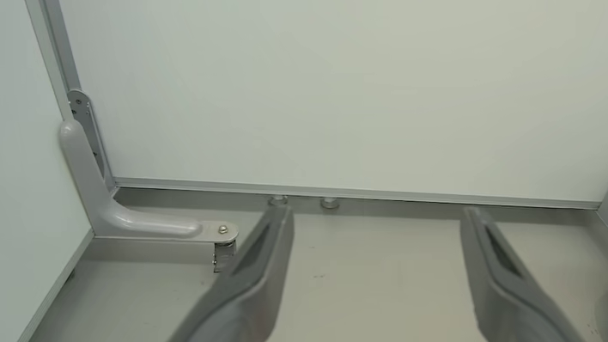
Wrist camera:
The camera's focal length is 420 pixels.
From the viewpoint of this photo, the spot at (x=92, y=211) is 69.0 centimeters away.
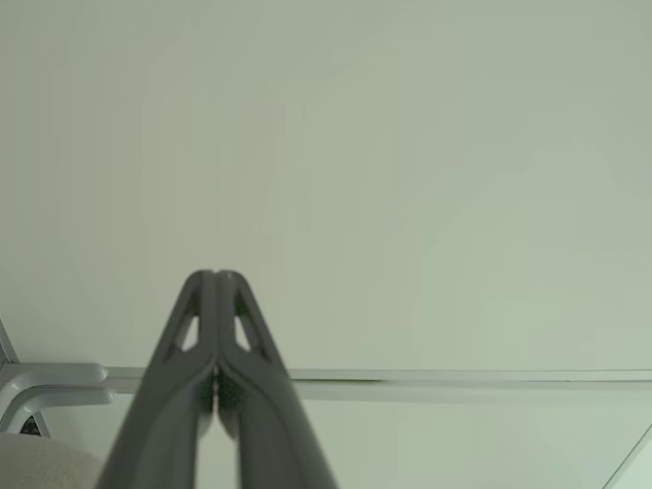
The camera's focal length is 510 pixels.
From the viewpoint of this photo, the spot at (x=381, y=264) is 78.4 centimeters away.
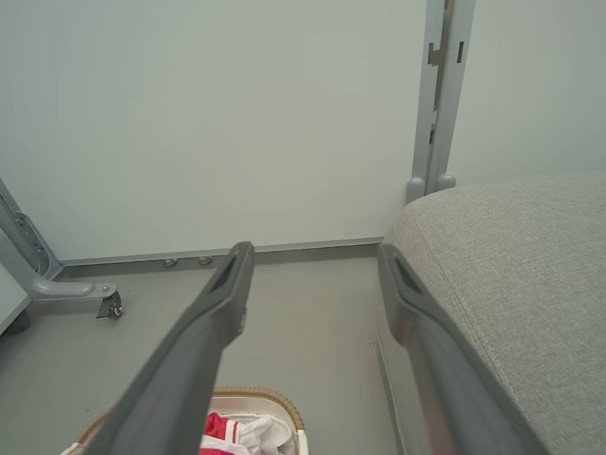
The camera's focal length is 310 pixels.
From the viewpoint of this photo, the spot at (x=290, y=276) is 82.9 centimeters away.
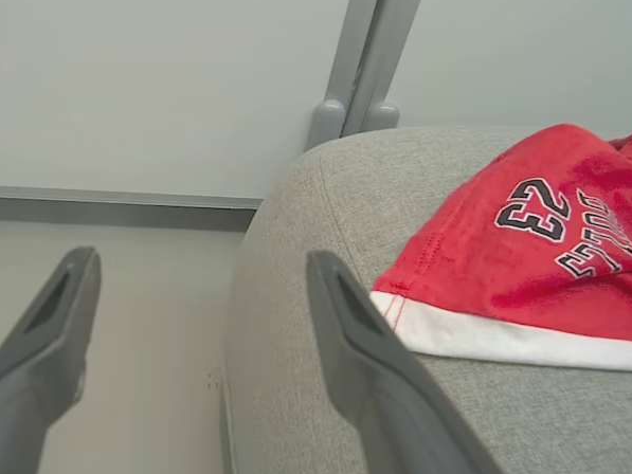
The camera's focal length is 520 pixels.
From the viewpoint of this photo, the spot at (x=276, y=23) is 61.2 centimeters away.
